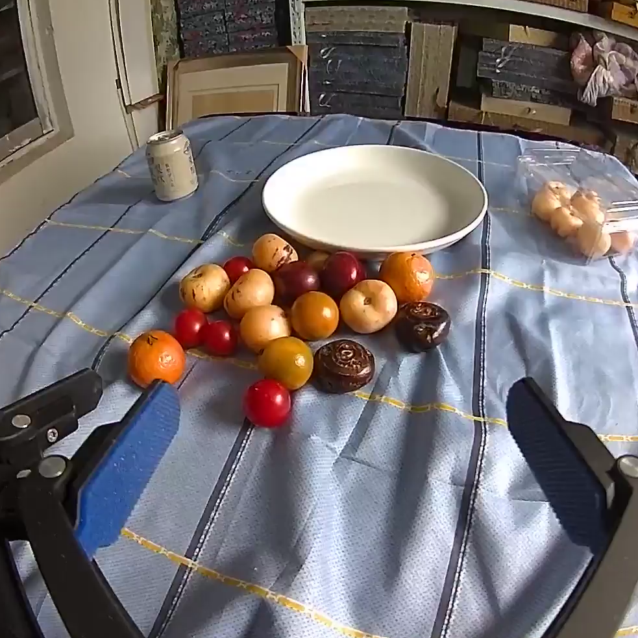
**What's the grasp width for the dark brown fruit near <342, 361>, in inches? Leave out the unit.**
1.6

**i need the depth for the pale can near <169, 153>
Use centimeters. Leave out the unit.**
47.6

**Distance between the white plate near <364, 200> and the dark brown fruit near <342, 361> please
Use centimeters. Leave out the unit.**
26.1

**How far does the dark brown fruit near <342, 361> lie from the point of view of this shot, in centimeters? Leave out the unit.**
27.2

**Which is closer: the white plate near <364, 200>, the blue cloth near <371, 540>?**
blue cloth

